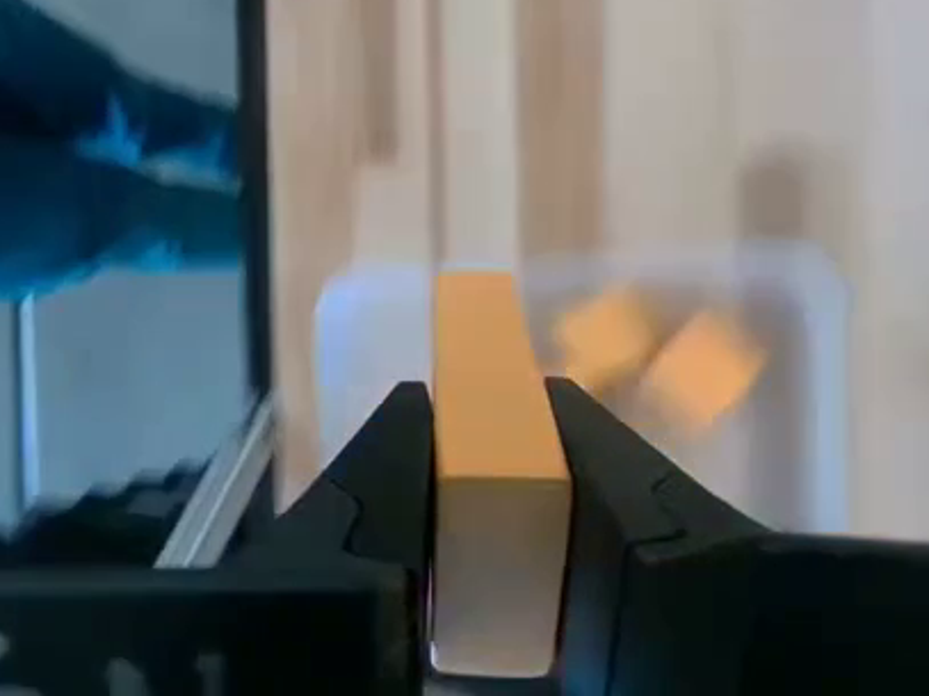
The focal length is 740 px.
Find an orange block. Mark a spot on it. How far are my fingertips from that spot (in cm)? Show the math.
Where the fingertips would meet: pixel (463, 417), depth ≈ 10.9 cm
Orange block: pixel (496, 459), depth ≈ 8.0 cm
Forward = object depth − fingertip depth = 8.0 − 10.9 = -2.9 cm
Right of the fingertips ≈ 0.1 cm
Down from the fingertips ≈ 0.0 cm
Distance = √(forward² + right² + down²) = √((-2.9)² + 0.1² + 0.0²) = 2.9 cm
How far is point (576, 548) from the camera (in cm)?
7.6
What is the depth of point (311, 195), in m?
0.391
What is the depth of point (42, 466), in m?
1.528
